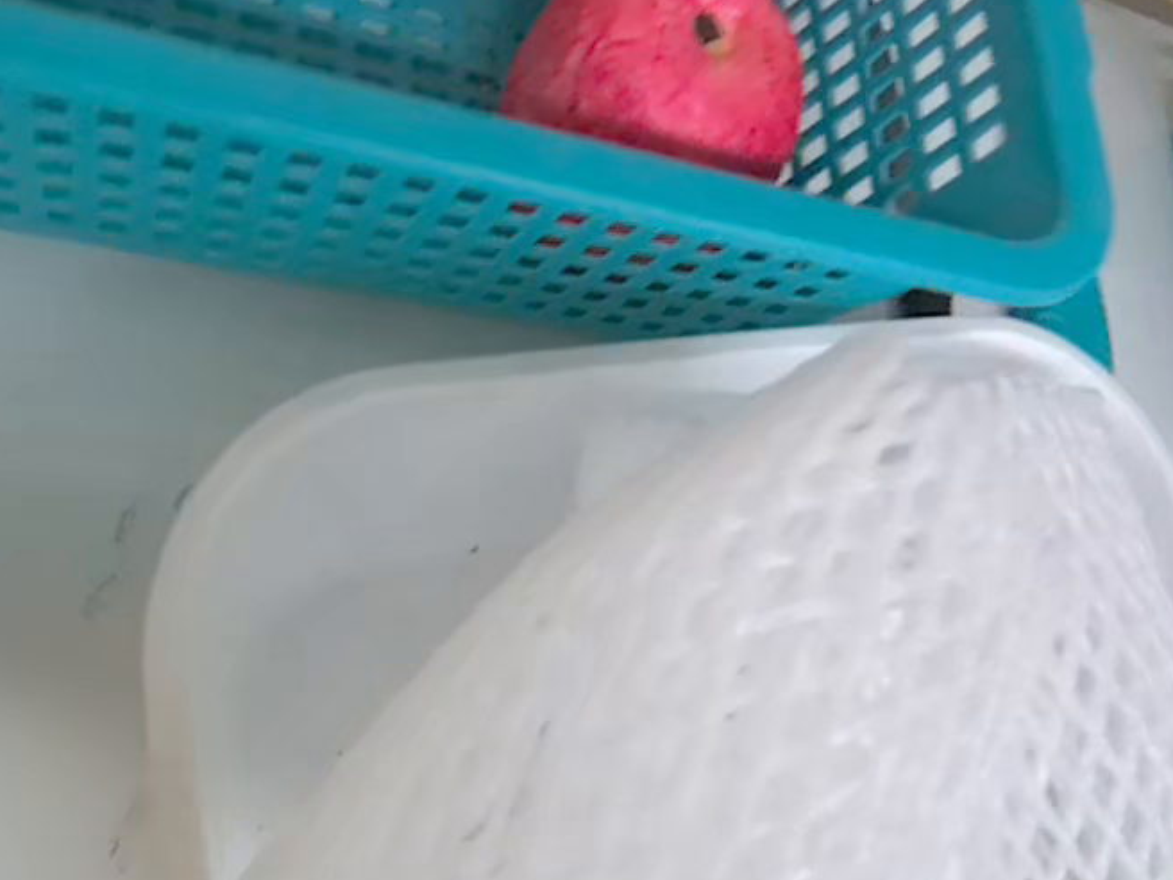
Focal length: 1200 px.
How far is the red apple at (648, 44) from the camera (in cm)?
27.8
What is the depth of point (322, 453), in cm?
21.4
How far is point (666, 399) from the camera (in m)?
0.243
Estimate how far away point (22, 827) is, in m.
0.226
